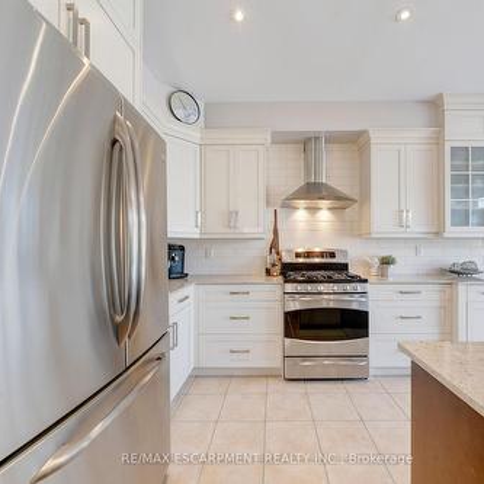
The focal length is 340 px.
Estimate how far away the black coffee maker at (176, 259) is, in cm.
331.4
